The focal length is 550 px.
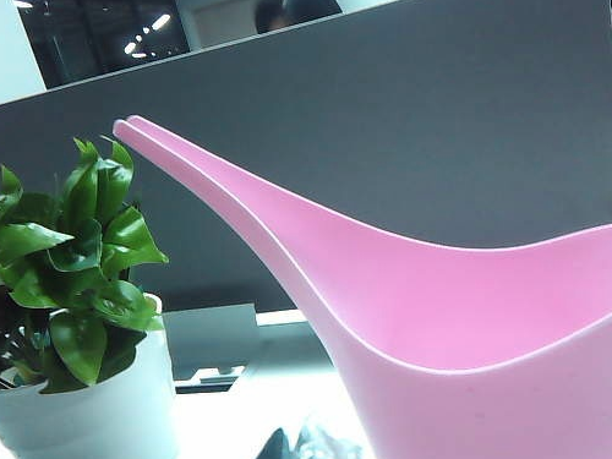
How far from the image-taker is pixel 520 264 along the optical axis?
29.7cm

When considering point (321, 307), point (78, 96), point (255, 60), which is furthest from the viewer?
point (78, 96)

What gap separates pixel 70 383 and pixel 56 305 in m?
0.060

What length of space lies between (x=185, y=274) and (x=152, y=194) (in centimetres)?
11.0

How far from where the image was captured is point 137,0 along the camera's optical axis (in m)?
5.193

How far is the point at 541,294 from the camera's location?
0.292 metres

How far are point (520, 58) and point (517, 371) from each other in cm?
41.3

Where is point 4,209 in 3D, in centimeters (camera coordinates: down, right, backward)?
(-1.3, -20.1, -38.9)

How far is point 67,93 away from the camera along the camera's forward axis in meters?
0.685

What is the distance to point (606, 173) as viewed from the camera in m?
0.538

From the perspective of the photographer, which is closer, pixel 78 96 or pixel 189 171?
pixel 189 171

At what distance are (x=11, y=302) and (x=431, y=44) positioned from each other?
42.7cm

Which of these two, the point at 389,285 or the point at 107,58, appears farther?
the point at 107,58

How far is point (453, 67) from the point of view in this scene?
54.6cm

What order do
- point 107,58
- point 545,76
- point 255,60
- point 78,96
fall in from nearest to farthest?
point 545,76 < point 255,60 < point 78,96 < point 107,58

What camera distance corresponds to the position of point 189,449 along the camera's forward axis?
0.519m

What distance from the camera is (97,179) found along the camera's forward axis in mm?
406

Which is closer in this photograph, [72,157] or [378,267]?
[378,267]

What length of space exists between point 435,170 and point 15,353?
1.353 ft

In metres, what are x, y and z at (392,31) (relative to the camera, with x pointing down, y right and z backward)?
(-0.199, 0.087, -0.552)

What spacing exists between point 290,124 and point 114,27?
4965 mm

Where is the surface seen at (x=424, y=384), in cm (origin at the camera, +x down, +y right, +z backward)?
(6.2, 4.7, -22.0)

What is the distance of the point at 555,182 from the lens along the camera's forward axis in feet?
1.820
